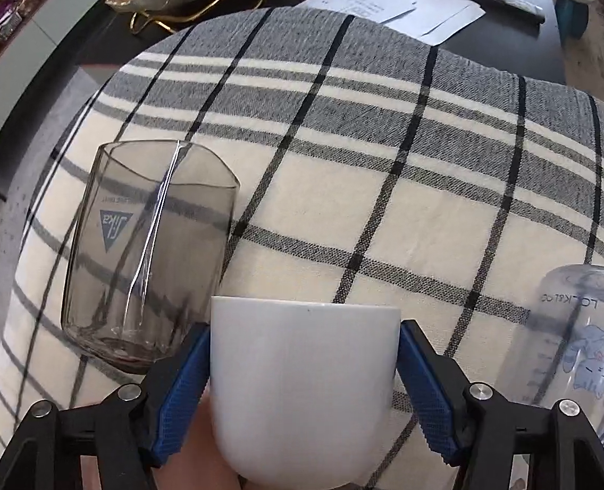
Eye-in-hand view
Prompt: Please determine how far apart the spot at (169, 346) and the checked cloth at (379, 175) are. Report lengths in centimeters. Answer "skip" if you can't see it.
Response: About 12.4 centimetres.

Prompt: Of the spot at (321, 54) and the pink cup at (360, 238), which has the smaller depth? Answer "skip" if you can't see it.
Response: skip

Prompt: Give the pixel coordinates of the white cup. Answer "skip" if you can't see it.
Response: (302, 388)

